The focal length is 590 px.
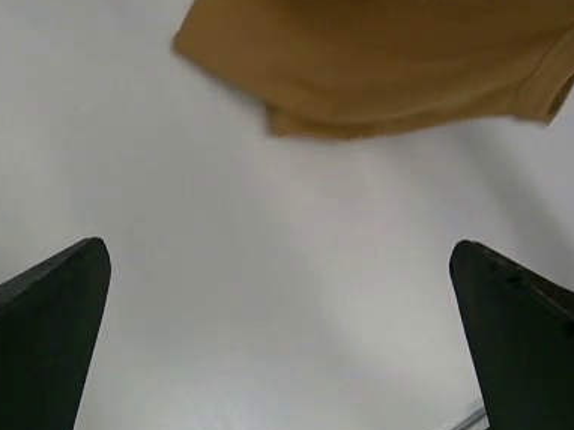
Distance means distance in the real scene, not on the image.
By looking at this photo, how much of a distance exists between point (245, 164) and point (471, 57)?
226mm

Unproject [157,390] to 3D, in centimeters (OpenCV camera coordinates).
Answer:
(-10.2, 13.7, 46.8)

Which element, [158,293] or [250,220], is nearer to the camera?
[158,293]

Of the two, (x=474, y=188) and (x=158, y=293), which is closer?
(x=158, y=293)

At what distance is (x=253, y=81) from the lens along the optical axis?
570 mm

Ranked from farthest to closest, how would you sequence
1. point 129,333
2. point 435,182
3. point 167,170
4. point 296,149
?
point 435,182, point 296,149, point 167,170, point 129,333

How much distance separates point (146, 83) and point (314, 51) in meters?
0.164

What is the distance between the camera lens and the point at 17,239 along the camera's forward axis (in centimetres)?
47.2

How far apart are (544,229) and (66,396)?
626 mm

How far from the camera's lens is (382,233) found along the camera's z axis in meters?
0.583

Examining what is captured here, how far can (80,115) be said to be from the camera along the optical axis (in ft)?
1.721

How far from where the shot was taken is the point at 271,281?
1.734ft

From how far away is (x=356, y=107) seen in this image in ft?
1.760

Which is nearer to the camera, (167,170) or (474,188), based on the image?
(167,170)

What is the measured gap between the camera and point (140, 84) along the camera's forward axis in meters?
0.553

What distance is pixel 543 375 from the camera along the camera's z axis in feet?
0.329

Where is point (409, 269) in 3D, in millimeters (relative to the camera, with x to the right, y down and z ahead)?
(120, 53, 579)

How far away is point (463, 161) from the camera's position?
649 mm

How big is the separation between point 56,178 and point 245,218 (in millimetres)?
168

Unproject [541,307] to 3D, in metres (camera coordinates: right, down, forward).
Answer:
(0.044, 0.016, 0.101)

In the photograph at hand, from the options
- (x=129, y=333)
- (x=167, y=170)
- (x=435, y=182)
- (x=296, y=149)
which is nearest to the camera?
(x=129, y=333)

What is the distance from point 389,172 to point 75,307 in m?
0.511

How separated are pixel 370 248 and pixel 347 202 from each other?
51 mm
